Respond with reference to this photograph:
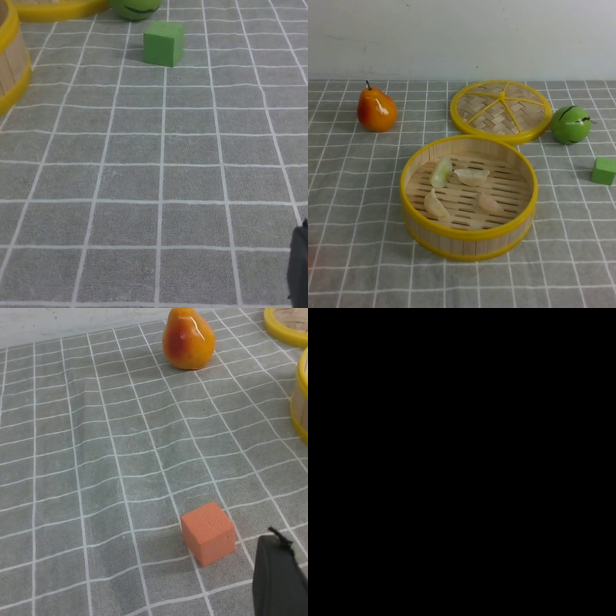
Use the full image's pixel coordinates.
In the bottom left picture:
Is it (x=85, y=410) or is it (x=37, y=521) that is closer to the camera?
(x=37, y=521)

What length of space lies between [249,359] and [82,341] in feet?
1.04

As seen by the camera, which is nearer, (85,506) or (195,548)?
(195,548)

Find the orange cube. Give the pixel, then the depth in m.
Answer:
(209, 532), 0.329 m

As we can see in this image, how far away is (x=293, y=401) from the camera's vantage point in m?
0.46

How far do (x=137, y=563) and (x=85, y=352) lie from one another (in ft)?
1.52

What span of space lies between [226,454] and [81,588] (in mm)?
219

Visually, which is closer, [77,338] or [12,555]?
[12,555]

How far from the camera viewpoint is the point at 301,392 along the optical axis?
1.415 ft

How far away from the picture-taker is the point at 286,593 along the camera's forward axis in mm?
80

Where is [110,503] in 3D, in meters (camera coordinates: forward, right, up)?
(0.413, -0.046, -0.045)

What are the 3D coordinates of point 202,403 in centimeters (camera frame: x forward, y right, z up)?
(53.1, 6.6, 8.1)

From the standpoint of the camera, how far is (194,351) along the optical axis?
56.3 centimetres

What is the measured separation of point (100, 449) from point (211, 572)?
21.6 centimetres

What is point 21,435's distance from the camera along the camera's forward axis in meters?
0.54

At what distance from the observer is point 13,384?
64.5cm

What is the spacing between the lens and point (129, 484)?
43.3cm

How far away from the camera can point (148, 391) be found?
57.4 cm
